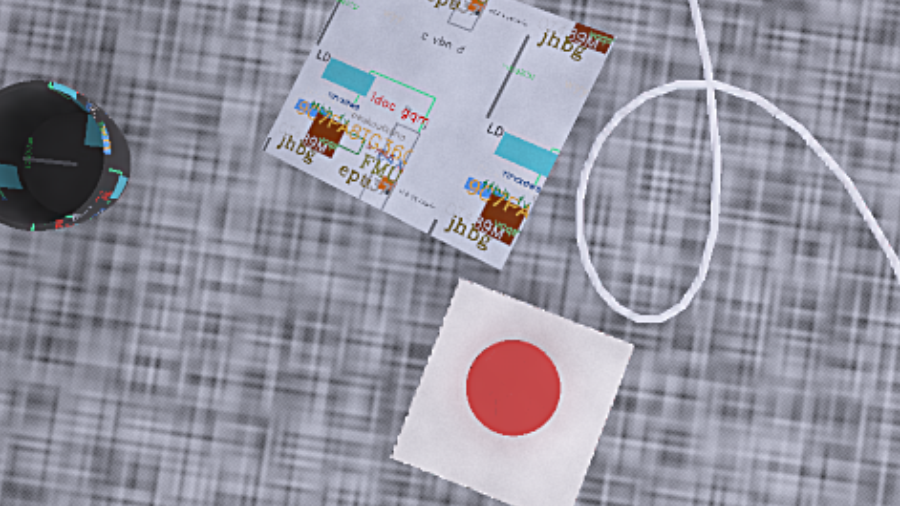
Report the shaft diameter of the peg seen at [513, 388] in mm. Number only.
42
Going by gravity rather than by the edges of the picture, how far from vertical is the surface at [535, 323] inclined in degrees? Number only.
90
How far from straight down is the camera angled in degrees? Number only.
1
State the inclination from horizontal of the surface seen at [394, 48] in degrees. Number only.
29
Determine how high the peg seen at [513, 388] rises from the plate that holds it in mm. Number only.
6
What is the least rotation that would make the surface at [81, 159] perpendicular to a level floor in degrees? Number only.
90
